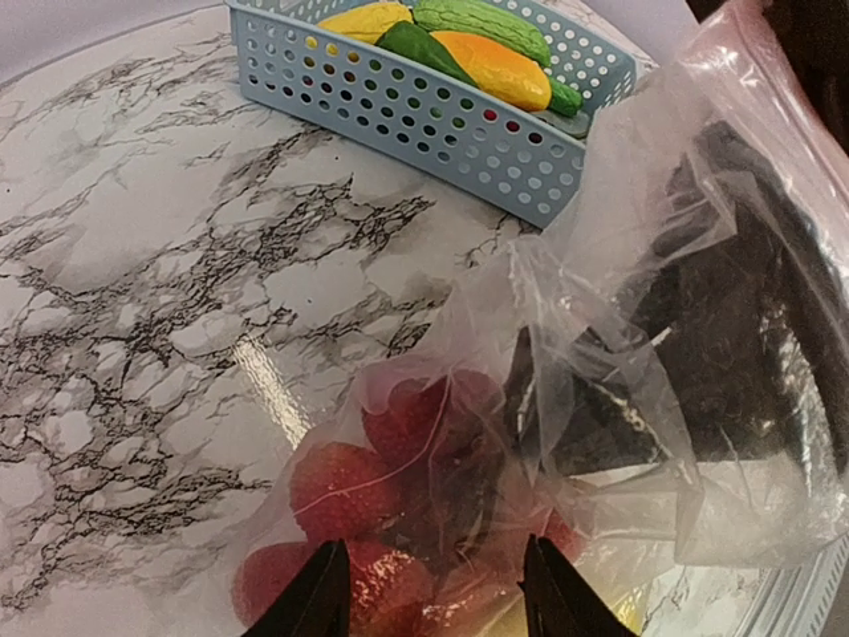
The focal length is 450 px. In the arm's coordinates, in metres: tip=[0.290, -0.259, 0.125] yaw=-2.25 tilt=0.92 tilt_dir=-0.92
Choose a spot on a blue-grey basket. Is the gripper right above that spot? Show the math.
Blue-grey basket: at (332, 80)
Where the gripper would land: (364, 547)
Gap right in the picture ≈ -0.046 m
Gap up in the picture ≈ 0.258 m
Picture right, in the arm's axes = (cos(yaw), sin(yaw)) = (cos(-2.25), sin(-2.25)) = (-0.628, -0.778)
Picture up, in the arm's axes = (-sin(yaw), cos(yaw)) = (0.778, -0.628)
Move = gap right × picture right + gap up × picture up = -0.046 × (-0.628, -0.778) + 0.258 × (0.778, -0.628) = (0.230, -0.126) m
Target = tip + move = (0.290, -0.259) + (0.230, -0.126) = (0.520, -0.385) m
Distance to move = √(0.230² + (-0.126)²) = 0.262 m
Lined up (within 0.02 m)? 0.262 ≥ 0.02, so no
